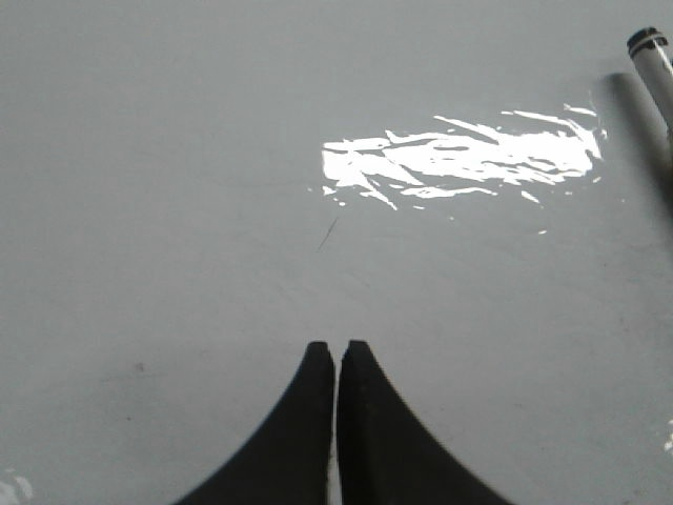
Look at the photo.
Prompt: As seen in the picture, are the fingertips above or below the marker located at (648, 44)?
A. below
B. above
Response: A. below

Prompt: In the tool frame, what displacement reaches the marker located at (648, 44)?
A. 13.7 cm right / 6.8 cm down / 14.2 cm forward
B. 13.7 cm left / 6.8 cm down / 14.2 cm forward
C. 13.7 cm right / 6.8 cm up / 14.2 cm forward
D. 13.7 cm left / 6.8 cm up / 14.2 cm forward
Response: C. 13.7 cm right / 6.8 cm up / 14.2 cm forward

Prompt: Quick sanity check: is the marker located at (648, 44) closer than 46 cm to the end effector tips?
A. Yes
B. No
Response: A. Yes

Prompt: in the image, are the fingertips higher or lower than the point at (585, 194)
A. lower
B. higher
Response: A. lower

